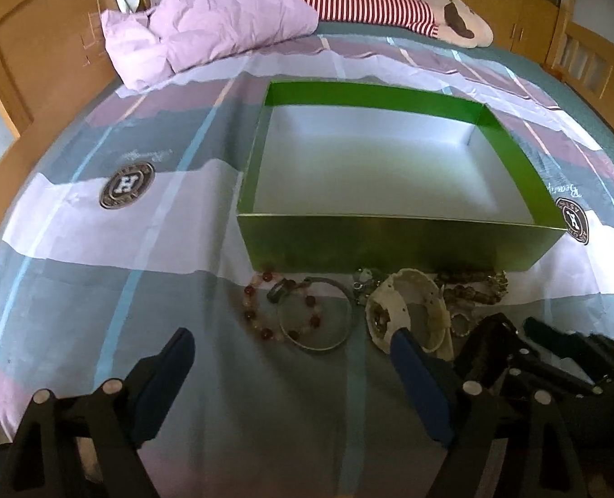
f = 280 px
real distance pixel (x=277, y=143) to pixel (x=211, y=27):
17.1 in
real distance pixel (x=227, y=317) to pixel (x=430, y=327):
6.1 in
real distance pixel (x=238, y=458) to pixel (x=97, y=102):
27.0 in
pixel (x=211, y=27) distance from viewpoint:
17.7 in
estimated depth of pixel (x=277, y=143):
12.3 in
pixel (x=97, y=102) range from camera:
16.5 in
